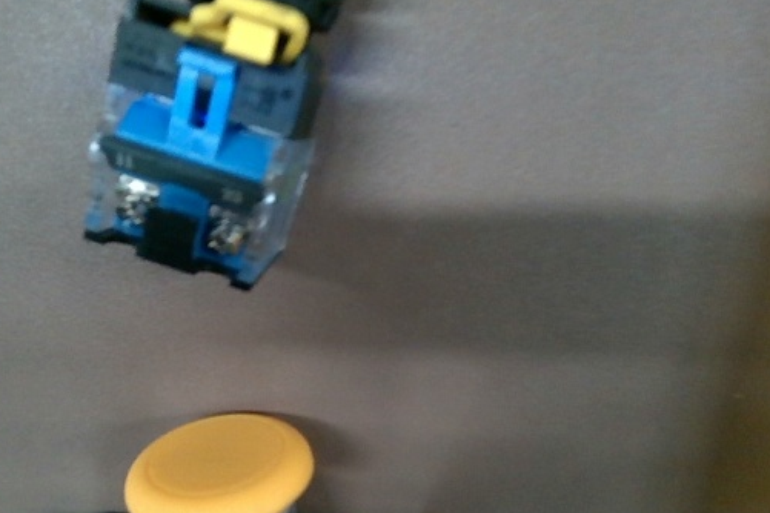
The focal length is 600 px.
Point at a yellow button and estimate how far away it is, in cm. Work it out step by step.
Pixel: (220, 476)
Opposite edges: (126, 501), (311, 455)
Size in pixels = √((311 - 126)² + (501 - 455)²) = 191 px
Real size ≈ 3.8 cm
Depth = focal length × real size / size in pixels = 600 × 3.8 / 191 = 11.9 cm
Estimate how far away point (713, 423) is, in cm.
12.9
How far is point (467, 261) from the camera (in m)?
0.125
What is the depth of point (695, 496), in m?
0.135
